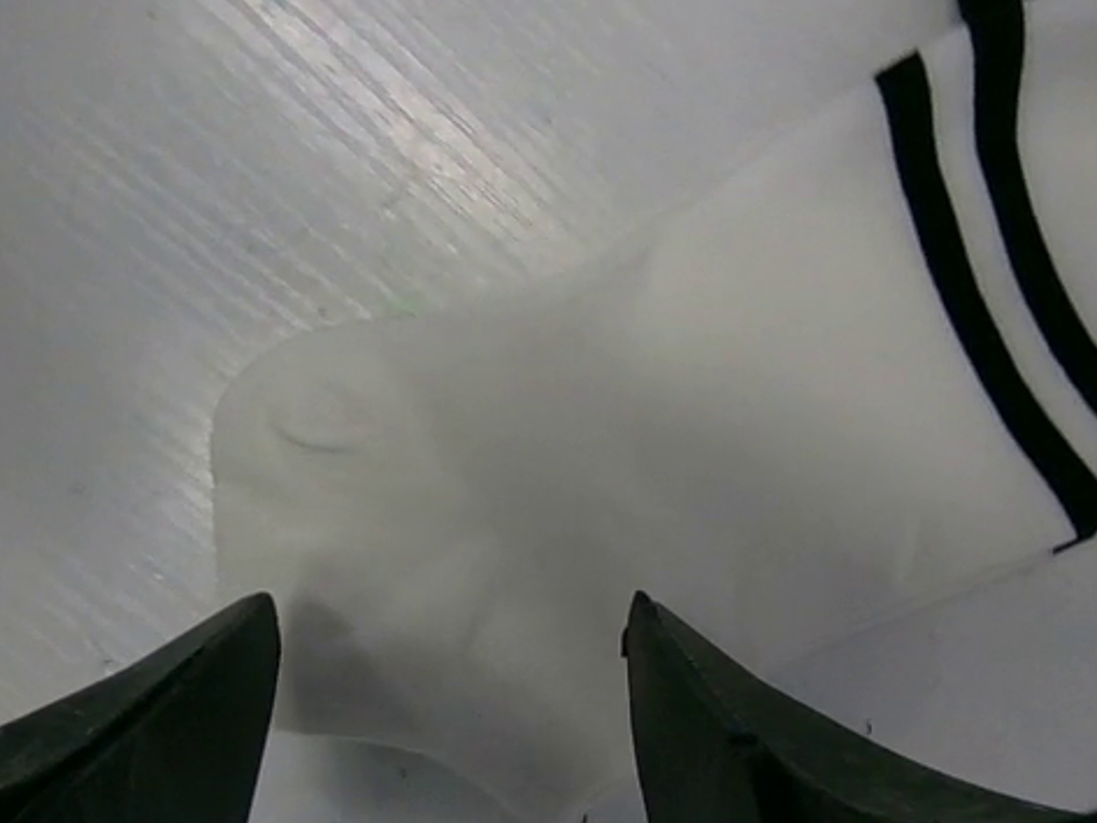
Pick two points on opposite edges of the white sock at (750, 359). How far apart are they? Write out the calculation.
Real span ~ 7.6 cm
Endpoints: (683, 215), (873, 622)
Apparent span = sqrt((873 - 683)**2 + (622 - 215)**2) = 449 px
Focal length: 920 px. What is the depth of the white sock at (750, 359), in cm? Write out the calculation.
Depth = focal length * real span / apparent span = 920 * 7.6 / 449 = 15.6 cm
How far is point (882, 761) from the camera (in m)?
0.083
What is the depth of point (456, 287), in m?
0.151
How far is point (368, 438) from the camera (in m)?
0.155
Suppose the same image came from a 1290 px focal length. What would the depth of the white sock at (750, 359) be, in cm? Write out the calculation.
Depth = focal length * real span / apparent span = 1290 * 7.6 / 449 = 21.8 cm
